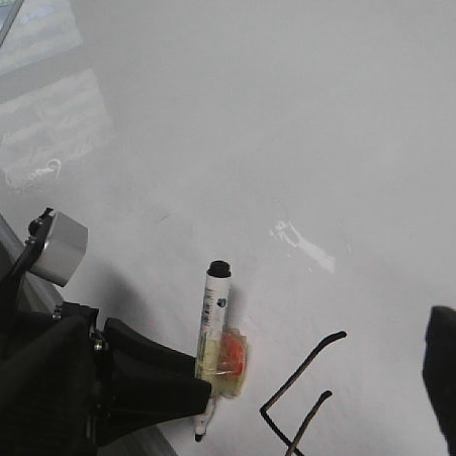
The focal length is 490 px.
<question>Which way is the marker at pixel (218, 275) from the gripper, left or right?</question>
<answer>left</answer>
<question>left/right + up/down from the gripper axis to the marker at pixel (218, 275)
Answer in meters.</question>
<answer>0.026 to the left, 0.090 down</answer>
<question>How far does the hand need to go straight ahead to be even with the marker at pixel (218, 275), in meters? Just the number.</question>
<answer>0.210</answer>
